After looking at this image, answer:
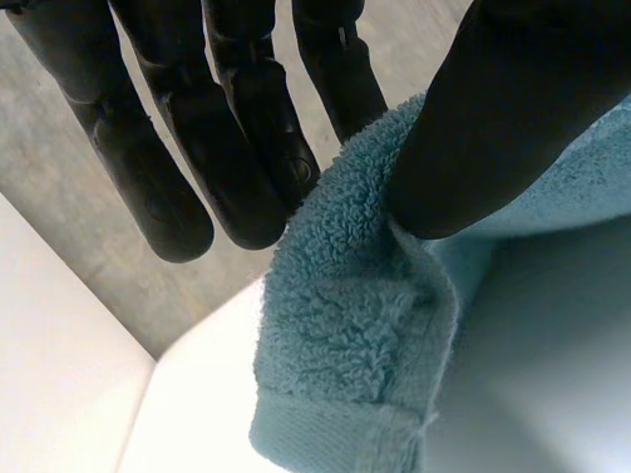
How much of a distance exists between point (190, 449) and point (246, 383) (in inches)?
2.64

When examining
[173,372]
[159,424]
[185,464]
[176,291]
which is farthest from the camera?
[176,291]

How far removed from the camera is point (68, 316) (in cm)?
52.8

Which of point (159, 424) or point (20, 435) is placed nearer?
point (20, 435)

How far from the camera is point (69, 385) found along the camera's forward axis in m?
0.45

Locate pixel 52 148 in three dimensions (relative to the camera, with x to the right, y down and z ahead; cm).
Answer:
(-31.5, -10.5, 58.7)

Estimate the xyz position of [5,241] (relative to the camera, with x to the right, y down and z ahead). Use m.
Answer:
(-0.331, 0.005, 0.519)

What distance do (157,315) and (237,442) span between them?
13.71 inches

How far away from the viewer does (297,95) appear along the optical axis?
0.62 meters

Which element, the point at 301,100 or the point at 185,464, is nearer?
the point at 185,464

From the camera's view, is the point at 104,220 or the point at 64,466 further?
the point at 104,220

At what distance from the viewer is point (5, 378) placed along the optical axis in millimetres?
392

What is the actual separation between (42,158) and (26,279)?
6.35 inches

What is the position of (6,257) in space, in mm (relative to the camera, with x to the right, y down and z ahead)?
(-320, 22, 503)

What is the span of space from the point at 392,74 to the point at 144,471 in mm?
521

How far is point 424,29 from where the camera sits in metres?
0.63

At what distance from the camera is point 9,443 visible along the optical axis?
35.1cm

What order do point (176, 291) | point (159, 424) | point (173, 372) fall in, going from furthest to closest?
point (176, 291)
point (173, 372)
point (159, 424)

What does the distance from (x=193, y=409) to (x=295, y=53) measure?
0.43 m

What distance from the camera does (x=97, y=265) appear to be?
62.1 centimetres

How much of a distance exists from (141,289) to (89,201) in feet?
0.42

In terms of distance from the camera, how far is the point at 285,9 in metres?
0.60

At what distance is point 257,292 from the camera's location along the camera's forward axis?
60.2 cm
